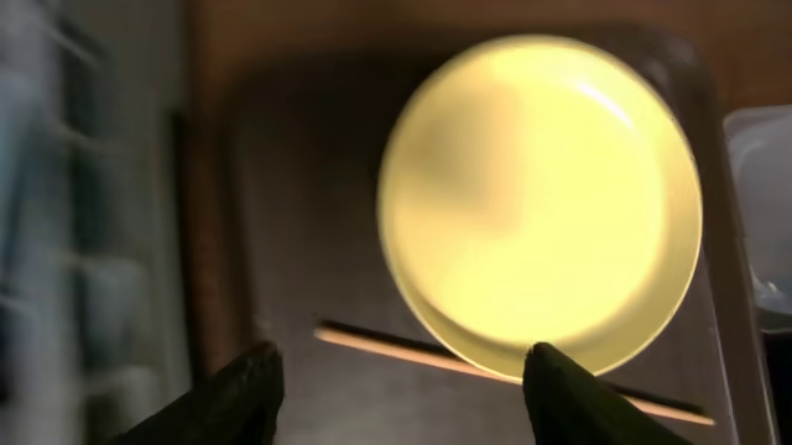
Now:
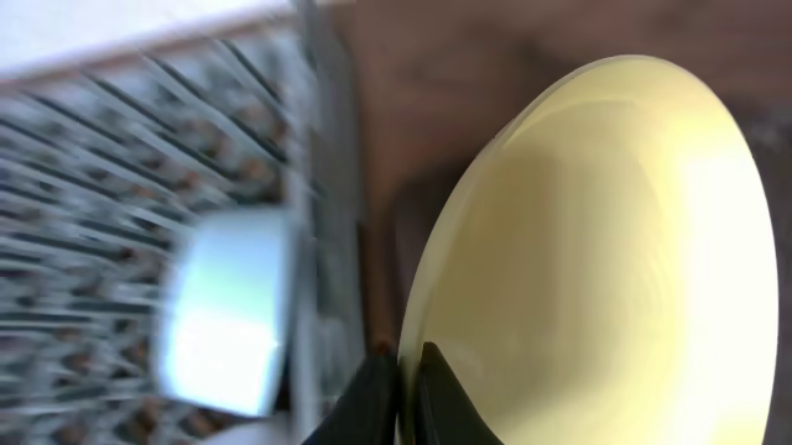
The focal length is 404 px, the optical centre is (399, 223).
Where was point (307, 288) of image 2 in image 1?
[43, 212]
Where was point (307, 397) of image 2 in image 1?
[38, 399]
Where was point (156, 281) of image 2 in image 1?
out of view
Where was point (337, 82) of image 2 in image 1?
out of view
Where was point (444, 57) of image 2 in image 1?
out of view
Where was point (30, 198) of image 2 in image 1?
out of view
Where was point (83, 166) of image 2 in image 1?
out of view
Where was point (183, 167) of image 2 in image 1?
out of view
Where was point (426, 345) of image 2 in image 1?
on the gripper
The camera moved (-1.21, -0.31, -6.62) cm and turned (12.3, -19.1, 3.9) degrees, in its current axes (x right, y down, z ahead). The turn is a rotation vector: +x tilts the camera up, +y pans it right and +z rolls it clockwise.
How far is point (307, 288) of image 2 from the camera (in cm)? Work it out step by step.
In image 1: (43, 212)
Lens distortion: small
With the camera's turn undone = (43, 212) rotated by (-12.3, 19.1, -3.9) degrees = (232, 310)
Shift in x = 232 - 307 = -75 px
Pixels from centre = 232 - 399 = -167 px
Depth = (focal length × move right - pixels from centre × move ahead) / shift = (404 × (-1.21) - (-167) × (-6.62)) / (-75) = (-488.84 - 1105.54) / (-75) = -1594.38 / (-75) = 21.3 cm
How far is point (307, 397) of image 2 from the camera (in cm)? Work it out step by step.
In image 1: (38, 399)
Lens distortion: small
With the camera's turn undone = (38, 399) rotated by (-12.3, 19.1, -3.9) degrees = (218, 483)
Shift in x = 218 - 307 = -89 px
Pixels from centre = 218 - 399 = -181 px
Depth = (focal length × move right - pixels from centre × move ahead) / shift = (404 × (-1.21) - (-181) × (-6.62)) / (-89) = (-488.84 - 1198.22) / (-89) = -1687.06 / (-89) = 19.0 cm
